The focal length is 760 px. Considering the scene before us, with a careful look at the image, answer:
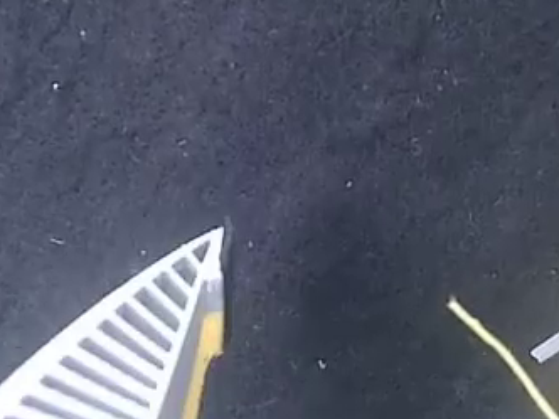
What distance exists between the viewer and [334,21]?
166mm

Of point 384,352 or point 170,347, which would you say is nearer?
point 170,347

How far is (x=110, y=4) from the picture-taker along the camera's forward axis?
0.545 feet

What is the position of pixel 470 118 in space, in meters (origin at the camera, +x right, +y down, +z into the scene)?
(0.042, -0.020, 0.165)

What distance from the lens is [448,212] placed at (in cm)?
16.4

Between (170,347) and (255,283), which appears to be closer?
(170,347)

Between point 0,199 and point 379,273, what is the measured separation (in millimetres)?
81

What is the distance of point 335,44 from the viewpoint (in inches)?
6.52

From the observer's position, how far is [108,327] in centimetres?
10.9

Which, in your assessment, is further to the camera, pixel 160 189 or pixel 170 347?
pixel 160 189

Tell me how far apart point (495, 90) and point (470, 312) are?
0.159 ft

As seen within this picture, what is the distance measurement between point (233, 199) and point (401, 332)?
0.148ft

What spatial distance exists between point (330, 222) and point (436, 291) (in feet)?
0.088

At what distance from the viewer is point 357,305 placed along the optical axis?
0.163m

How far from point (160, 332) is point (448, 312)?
0.075m

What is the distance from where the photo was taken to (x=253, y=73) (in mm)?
165

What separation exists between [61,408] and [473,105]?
4.26 inches

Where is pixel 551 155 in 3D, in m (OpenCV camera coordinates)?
(0.059, -0.012, 0.164)

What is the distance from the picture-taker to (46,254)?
0.163m

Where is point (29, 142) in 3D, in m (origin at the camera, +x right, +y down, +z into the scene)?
(-0.053, -0.014, 0.164)

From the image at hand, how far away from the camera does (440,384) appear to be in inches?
6.37
